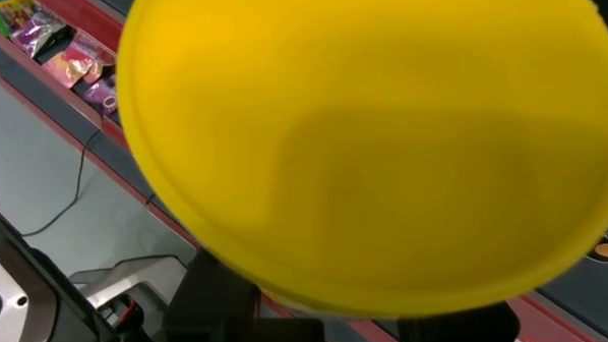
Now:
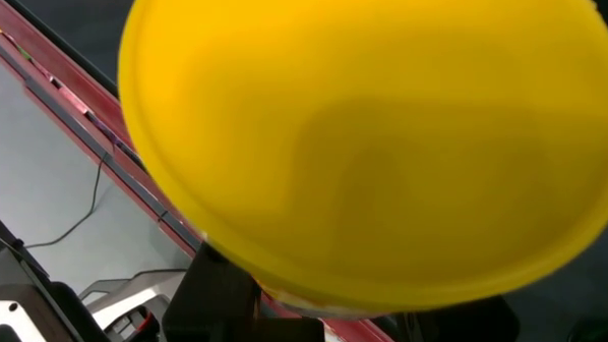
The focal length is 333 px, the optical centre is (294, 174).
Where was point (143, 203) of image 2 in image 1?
[130, 187]
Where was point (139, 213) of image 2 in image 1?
[126, 198]
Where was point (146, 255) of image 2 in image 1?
[135, 240]
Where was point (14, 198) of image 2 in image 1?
out of view
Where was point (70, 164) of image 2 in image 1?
[51, 153]
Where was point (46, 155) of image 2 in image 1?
[25, 145]
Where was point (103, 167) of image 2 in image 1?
[86, 153]
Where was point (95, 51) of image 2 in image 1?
out of view
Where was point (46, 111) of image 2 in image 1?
[23, 101]
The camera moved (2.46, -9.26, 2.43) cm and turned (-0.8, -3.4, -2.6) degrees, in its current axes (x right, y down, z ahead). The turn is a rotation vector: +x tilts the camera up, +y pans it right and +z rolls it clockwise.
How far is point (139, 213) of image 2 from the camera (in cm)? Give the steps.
In image 1: (126, 198)
Lens distortion: small
With the camera's turn undone = (126, 198) rotated by (0.8, 3.4, 2.6) degrees = (149, 186)
Disparity in y = 186 - 213 = -27 px
Pixels from centre = 186 - 174 = 12 px
Depth = (focal length × move down - pixels from centre × move ahead) / disparity = (333 × (-9.26) - 12 × 2.43) / (-27) = (-3083.58 - 29.16) / (-27) = -3112.74 / (-27) = 115.3 cm
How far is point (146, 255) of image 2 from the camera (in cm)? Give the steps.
In image 1: (135, 240)
Lens distortion: small
With the camera's turn undone = (135, 240) rotated by (0.8, 3.4, 2.6) degrees = (156, 227)
Disparity in y = 227 - 255 = -28 px
Pixels from centre = 227 - 174 = 53 px
Depth = (focal length × move down - pixels from centre × move ahead) / disparity = (333 × (-9.26) - 53 × 2.43) / (-28) = (-3083.58 - 128.79) / (-28) = -3212.37 / (-28) = 114.7 cm
